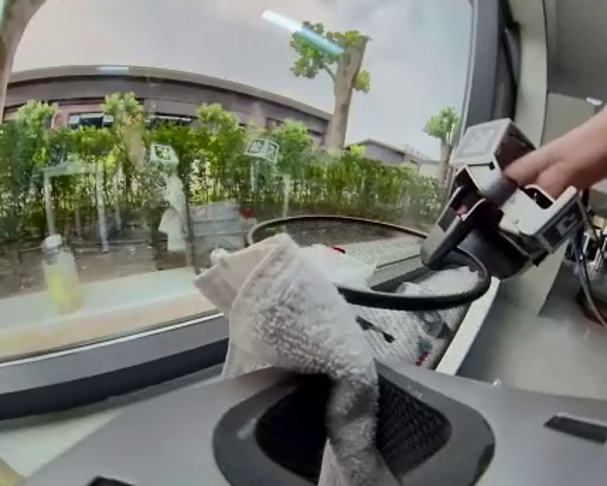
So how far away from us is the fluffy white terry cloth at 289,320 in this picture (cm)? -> 8.0 cm
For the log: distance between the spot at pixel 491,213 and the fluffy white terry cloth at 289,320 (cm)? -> 22.0 cm
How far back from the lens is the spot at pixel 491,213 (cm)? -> 16.4 cm
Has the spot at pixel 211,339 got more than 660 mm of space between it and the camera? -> no
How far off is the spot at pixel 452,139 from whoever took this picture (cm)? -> 69.4 cm
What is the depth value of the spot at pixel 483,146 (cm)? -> 16.3 cm
